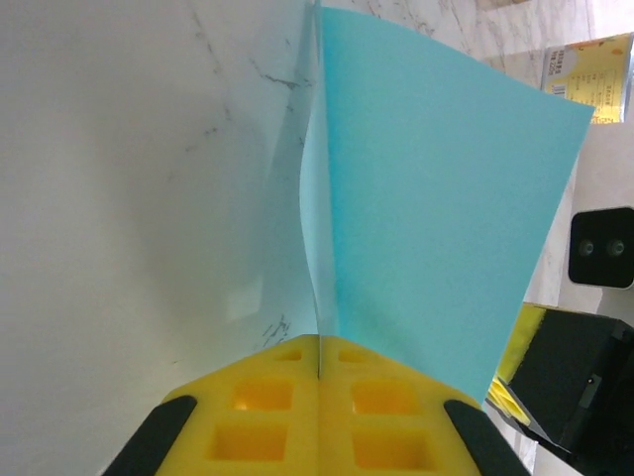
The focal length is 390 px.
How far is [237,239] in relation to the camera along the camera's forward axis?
9.7 cm

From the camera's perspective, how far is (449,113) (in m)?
0.11

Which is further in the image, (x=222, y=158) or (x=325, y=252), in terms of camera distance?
(x=325, y=252)

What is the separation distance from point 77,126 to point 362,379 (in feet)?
0.22

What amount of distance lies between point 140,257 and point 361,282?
62mm

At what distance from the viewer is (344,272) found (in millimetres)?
116

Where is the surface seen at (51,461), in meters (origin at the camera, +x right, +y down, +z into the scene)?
(-0.048, 0.041, 0.070)

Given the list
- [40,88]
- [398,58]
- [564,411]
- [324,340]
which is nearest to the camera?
[40,88]

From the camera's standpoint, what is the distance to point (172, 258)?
0.08 m

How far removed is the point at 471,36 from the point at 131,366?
22.0 centimetres

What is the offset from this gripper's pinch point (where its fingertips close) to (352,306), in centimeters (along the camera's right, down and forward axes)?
(1.0, -0.9, 2.1)

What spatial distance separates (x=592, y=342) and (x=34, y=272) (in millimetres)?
193

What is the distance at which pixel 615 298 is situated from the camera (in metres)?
0.19

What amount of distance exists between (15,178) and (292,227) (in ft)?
0.22

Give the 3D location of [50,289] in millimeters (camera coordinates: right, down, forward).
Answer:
(-46, 9, 67)

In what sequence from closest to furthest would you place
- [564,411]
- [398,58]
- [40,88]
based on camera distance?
[40,88], [398,58], [564,411]

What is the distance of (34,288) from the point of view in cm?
6.5

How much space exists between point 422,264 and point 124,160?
82 millimetres

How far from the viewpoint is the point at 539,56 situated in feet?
1.09

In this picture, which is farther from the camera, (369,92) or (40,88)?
(369,92)

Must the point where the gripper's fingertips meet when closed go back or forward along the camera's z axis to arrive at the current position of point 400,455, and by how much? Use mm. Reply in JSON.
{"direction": "back", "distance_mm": 36}

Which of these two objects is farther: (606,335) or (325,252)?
(606,335)

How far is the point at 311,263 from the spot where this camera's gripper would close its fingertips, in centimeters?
2.7

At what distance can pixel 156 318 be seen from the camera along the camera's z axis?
8.3cm

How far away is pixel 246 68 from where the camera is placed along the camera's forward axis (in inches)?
3.70

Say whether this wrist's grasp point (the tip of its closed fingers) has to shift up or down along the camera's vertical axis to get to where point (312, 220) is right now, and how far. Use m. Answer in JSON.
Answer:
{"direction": "up", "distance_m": 0.034}

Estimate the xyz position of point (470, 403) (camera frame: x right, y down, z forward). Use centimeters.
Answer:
(2.5, 2.7, 6.2)
